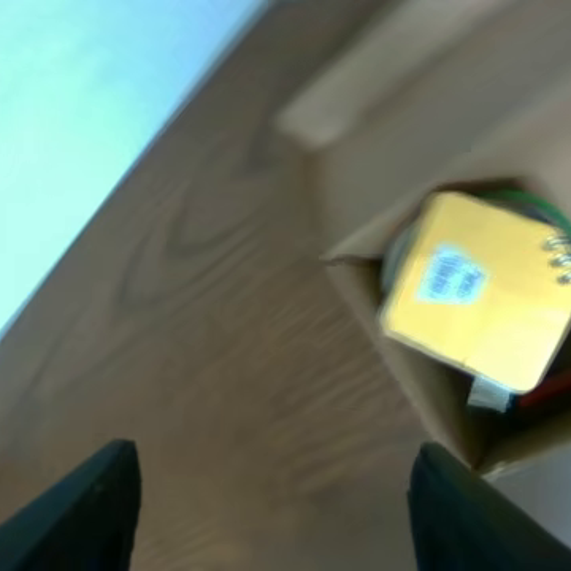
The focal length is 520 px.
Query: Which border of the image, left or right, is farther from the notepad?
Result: Left.
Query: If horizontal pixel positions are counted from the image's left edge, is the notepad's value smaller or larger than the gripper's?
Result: Larger.
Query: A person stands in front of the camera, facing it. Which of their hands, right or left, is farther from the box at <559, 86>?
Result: Right.
